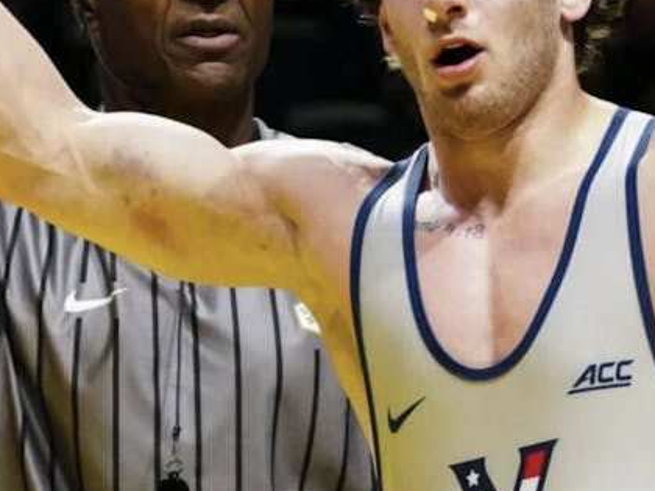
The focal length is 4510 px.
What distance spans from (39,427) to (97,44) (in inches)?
29.5

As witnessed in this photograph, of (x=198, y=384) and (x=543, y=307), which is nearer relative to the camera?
(x=543, y=307)

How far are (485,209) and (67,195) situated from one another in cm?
54

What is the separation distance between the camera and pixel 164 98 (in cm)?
702

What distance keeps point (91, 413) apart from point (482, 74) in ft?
4.16

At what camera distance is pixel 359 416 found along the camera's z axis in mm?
5993

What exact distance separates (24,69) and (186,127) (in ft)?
1.13

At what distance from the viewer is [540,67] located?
18.8ft

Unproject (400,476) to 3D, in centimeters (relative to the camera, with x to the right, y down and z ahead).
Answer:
(9, 29, 568)

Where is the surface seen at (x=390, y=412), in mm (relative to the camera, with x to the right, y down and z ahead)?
(80, 210, 5681)

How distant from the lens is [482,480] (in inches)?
216

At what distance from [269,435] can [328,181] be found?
0.96 meters

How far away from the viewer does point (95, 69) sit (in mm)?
7579

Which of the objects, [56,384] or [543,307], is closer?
[543,307]

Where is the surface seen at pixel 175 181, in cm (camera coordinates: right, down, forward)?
(-20, -8, 581)

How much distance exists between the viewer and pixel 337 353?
594 cm

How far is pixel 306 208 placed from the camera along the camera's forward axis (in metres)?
5.89

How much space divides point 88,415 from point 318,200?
0.93 m

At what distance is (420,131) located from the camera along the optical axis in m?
18.0

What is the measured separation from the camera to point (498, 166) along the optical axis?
580 cm
